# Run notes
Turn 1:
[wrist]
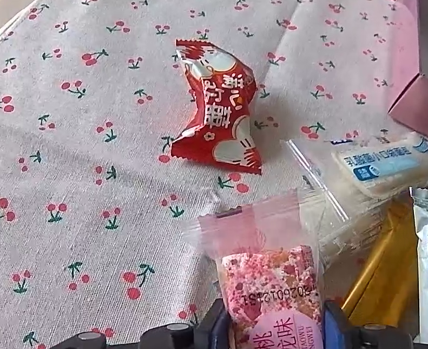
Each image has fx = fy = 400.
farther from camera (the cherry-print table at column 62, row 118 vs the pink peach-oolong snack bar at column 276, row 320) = cherry-print table
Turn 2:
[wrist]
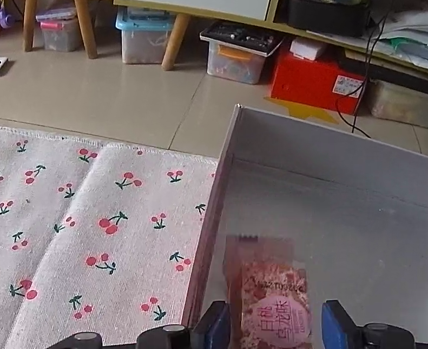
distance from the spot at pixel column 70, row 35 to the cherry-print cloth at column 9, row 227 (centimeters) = 94.2
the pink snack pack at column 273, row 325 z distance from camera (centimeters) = 16.4
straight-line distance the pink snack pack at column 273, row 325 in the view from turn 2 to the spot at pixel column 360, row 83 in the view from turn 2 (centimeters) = 87.6
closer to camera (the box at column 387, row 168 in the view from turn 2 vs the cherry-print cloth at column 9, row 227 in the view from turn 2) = cherry-print cloth
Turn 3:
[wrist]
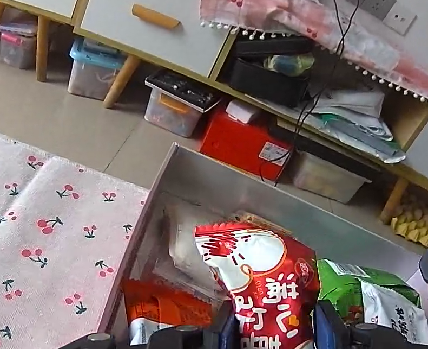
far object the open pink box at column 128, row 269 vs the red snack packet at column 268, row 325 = open pink box
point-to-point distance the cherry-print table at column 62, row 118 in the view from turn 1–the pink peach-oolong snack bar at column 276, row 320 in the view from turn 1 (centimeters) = 16.5
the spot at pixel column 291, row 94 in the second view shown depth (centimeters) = 97.4
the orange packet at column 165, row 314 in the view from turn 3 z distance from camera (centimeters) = 17.6
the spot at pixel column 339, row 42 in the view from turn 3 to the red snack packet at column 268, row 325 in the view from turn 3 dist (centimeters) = 87.5
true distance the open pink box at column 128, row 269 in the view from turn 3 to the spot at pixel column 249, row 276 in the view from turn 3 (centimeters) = 7.5
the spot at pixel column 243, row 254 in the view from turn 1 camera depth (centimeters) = 13.7
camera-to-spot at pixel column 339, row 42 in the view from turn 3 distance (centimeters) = 87.8
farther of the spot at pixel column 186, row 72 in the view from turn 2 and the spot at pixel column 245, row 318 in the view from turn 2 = spot at pixel column 186, row 72 in the view from turn 2
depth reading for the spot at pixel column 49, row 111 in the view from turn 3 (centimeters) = 95.4
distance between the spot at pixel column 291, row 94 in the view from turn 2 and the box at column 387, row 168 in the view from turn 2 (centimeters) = 73.9
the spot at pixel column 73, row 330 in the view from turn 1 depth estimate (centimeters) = 16.4
